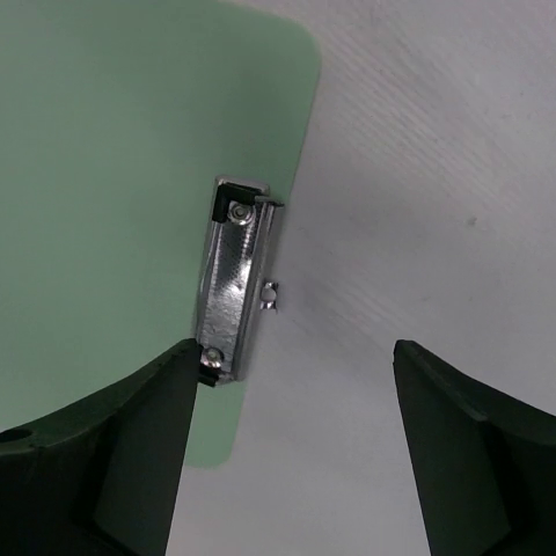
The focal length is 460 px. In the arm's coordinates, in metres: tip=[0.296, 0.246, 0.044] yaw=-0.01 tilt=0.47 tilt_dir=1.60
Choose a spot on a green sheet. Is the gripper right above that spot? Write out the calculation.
Green sheet: at (86, 121)
Spot straight below the gripper: (299, 285)
Error right in the image: about -0.083 m
Error up in the image: about 0.071 m
Image right, in the arm's axes = (cos(yaw), sin(yaw)) = (cos(-0.01), sin(-0.01)) = (1.000, -0.010)
Image up, in the arm's axes = (-sin(yaw), cos(yaw)) = (0.010, 1.000)
Move = error right * image right + error up * image up = -0.083 * (1.000, -0.010) + 0.071 * (0.010, 1.000) = (-0.082, 0.072) m
New position = tip + move = (0.296, 0.246) + (-0.082, 0.072) = (0.214, 0.318) m
Length of the move = sqrt((-0.082)^2 + 0.072^2) = 0.109 m
Lined up (within 0.02 m)? 0.109 >= 0.02, so no
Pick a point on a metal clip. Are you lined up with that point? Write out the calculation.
Metal clip: at (243, 211)
Spot straight below the gripper: (299, 285)
Error right in the image: about -0.021 m
Error up in the image: about 0.036 m
Image right, in the arm's axes = (cos(yaw), sin(yaw)) = (cos(-0.01), sin(-0.01)) = (1.000, -0.010)
Image up, in the arm's axes = (-sin(yaw), cos(yaw)) = (0.010, 1.000)
Move = error right * image right + error up * image up = -0.021 * (1.000, -0.010) + 0.036 * (0.010, 1.000) = (-0.021, 0.036) m
New position = tip + move = (0.296, 0.246) + (-0.021, 0.036) = (0.275, 0.282) m
Length of the move = sqrt((-0.021)^2 + 0.036^2) = 0.042 m
Lined up (within 0.02 m)? 0.042 >= 0.02, so no
